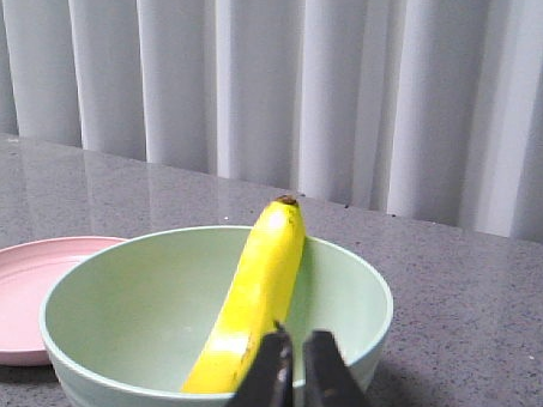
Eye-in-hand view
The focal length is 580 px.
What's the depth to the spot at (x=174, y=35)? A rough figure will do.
I'd estimate 0.83 m.
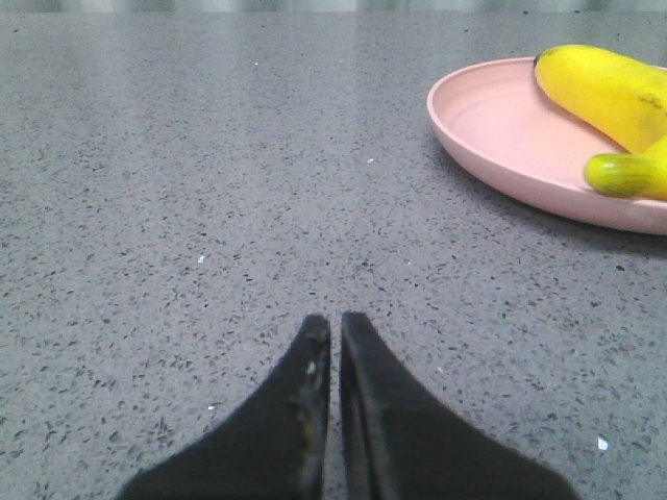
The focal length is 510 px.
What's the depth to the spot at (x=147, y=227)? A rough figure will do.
I'd estimate 0.24 m.
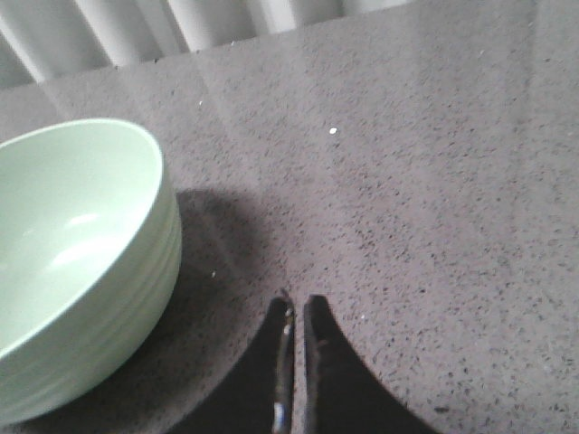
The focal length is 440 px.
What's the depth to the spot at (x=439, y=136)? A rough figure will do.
I'd estimate 0.34 m.
